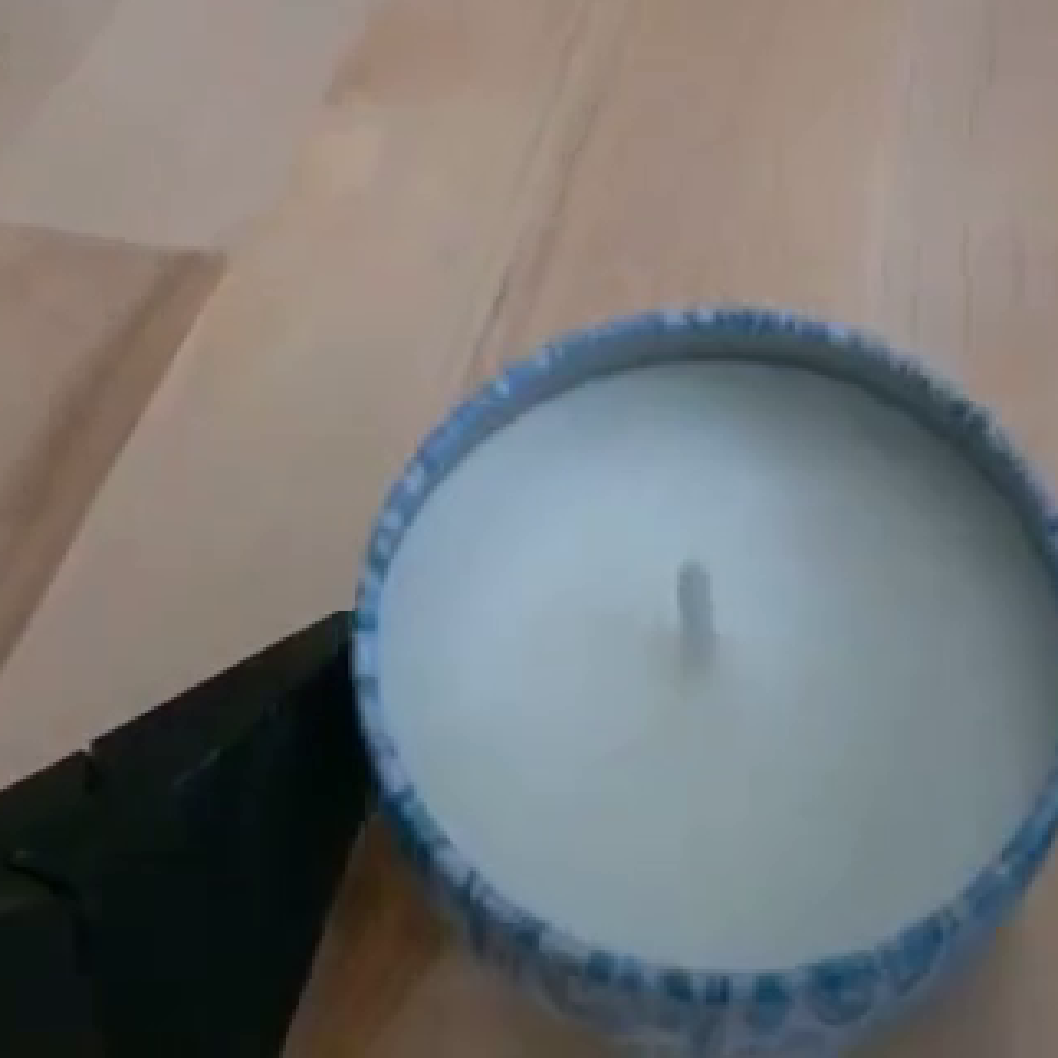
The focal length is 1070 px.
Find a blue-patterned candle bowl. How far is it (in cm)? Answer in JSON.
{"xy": [721, 665], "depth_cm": 9.4}
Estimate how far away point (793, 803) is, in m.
0.09
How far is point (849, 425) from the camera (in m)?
0.10
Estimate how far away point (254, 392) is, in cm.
14.4
